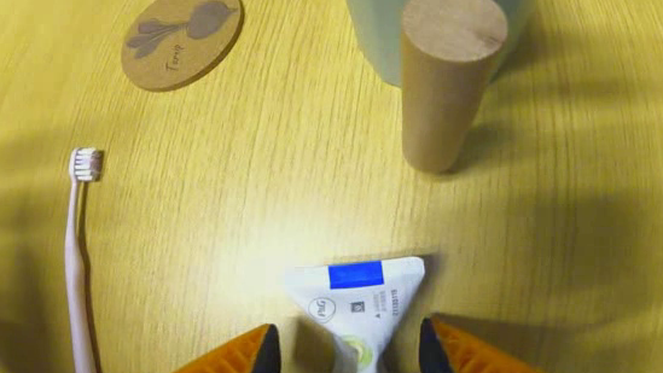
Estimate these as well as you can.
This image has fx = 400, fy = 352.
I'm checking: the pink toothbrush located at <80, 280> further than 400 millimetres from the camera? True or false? False.
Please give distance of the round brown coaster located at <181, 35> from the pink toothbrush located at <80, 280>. A string stretched from the round brown coaster located at <181, 35> to the pink toothbrush located at <80, 280> would measure 169 millimetres.
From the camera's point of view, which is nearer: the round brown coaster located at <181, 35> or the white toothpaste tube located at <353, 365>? From the camera's viewpoint, the closer of the round brown coaster located at <181, 35> and the white toothpaste tube located at <353, 365> is the white toothpaste tube.
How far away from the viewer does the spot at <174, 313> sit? Along the camera's viewing axis, the spot at <174, 313> is 167 millimetres out.
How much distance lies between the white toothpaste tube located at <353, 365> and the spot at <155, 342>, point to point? The estimated distance from the spot at <155, 342> to the white toothpaste tube located at <353, 365> is 104 millimetres.
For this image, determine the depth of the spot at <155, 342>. Along the camera's viewing axis, the spot at <155, 342> is 166 millimetres out.
